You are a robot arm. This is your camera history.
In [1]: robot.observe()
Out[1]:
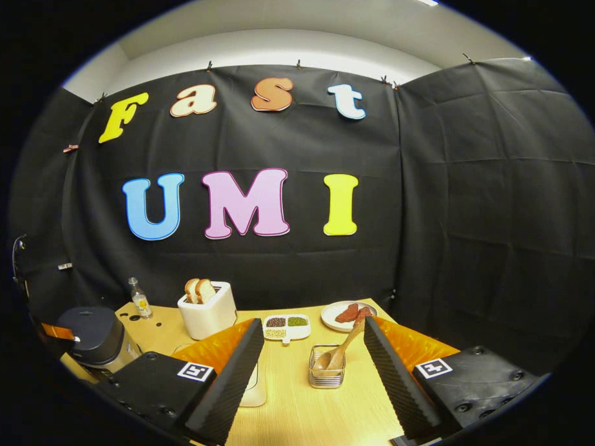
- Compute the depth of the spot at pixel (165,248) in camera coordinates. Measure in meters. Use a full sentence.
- In this image, the depth of the spot at pixel (165,248) is roughly 0.78 meters.
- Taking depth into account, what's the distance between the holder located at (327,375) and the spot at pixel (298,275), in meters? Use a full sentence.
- The actual distance between the holder located at (327,375) and the spot at pixel (298,275) is close to 0.61 meters.
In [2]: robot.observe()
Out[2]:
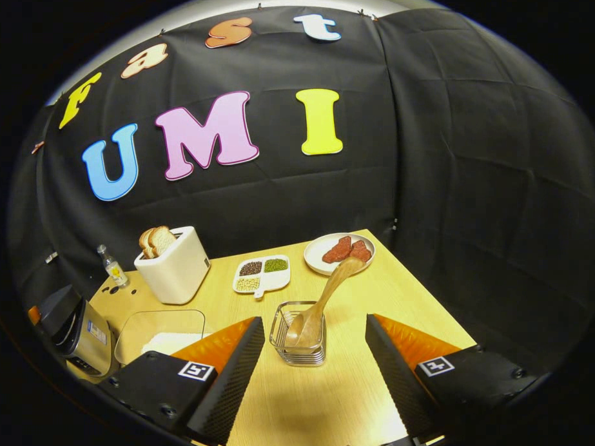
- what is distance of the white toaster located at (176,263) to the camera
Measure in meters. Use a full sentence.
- The z-distance from the camera to the white toaster located at (176,263) is 0.48 meters.
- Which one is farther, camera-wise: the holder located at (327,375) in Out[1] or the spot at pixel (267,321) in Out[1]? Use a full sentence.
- Given the holder located at (327,375) in Out[1] and the spot at pixel (267,321) in Out[1], the farther one from the lens is the spot at pixel (267,321) in Out[1].
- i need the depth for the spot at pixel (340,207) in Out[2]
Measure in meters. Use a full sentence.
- From the lens, the spot at pixel (340,207) in Out[2] is about 0.87 meters away.
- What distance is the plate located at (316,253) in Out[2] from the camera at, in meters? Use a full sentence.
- The distance from the camera to the plate located at (316,253) in Out[2] is 0.62 meters.
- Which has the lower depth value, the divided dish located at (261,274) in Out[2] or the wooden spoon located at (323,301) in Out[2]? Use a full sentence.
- Between the divided dish located at (261,274) in Out[2] and the wooden spoon located at (323,301) in Out[2], the one closer to the camera is the wooden spoon.
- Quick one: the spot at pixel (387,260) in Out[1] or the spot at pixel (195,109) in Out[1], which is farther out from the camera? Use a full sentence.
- Of the spot at pixel (195,109) in Out[1] and the spot at pixel (387,260) in Out[1], the camera is farther from the spot at pixel (387,260) in Out[1].
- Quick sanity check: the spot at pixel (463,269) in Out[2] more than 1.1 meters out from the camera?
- No.
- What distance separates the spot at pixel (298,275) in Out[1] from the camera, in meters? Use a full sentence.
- From the look of it, the spot at pixel (298,275) in Out[1] is 0.93 meters from the camera.
